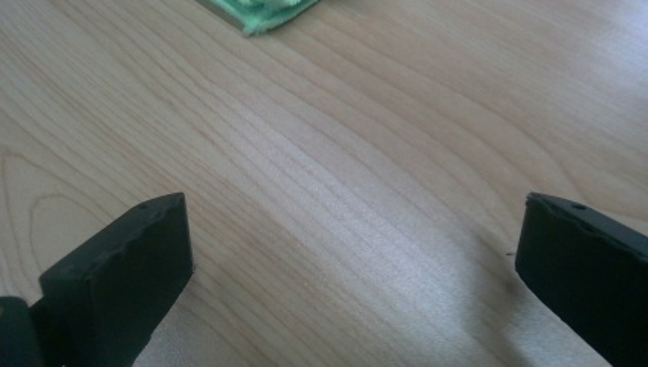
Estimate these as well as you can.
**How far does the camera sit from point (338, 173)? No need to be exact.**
12 centimeters.

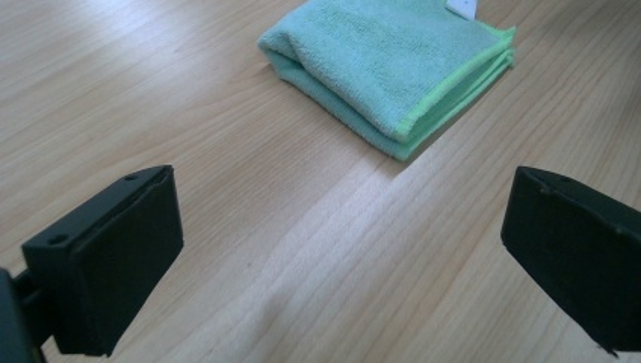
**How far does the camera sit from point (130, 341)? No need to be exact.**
15 centimeters.

